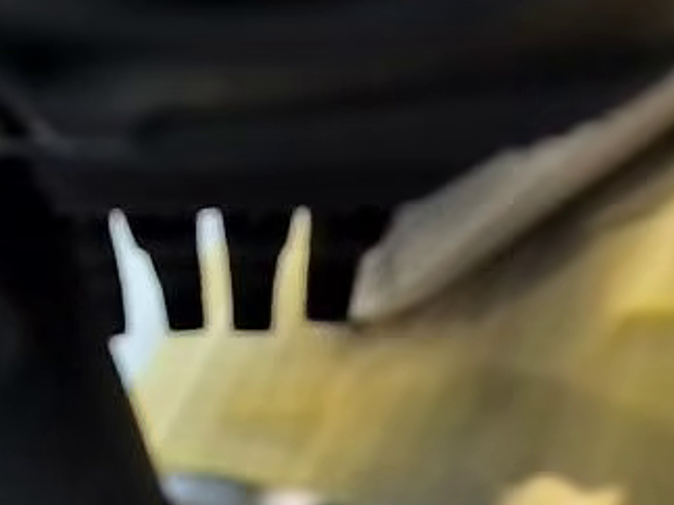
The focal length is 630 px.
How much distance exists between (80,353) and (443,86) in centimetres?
4.3

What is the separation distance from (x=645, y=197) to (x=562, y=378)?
0.036 meters

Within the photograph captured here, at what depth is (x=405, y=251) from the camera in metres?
0.177

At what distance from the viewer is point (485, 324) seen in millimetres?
159

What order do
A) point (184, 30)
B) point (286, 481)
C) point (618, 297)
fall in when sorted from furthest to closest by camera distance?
point (286, 481)
point (618, 297)
point (184, 30)

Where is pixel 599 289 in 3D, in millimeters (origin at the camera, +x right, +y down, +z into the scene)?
(49, 8, 129)

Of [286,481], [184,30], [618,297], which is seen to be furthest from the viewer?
[286,481]

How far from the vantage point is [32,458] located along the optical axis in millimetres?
58

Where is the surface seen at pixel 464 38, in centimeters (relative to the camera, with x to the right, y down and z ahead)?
(0.9, -1.6, 5.2)

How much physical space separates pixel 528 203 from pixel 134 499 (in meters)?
0.100

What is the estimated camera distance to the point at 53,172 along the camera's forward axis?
5.7 cm

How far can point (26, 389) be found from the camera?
5.7 cm

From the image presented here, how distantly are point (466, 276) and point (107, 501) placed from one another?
12.0 cm

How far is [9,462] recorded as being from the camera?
57mm

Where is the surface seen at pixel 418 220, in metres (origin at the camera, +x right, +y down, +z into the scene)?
(0.020, -0.008, 0.170)

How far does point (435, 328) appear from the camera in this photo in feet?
0.590

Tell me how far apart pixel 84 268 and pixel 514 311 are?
0.339 feet

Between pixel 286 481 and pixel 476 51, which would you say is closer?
pixel 476 51

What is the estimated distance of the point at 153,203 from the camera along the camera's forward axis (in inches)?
2.49

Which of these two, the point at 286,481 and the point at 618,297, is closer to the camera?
the point at 618,297

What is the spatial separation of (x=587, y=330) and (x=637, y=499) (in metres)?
0.033

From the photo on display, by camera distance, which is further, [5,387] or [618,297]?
[618,297]

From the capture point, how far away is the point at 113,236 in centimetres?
8.9
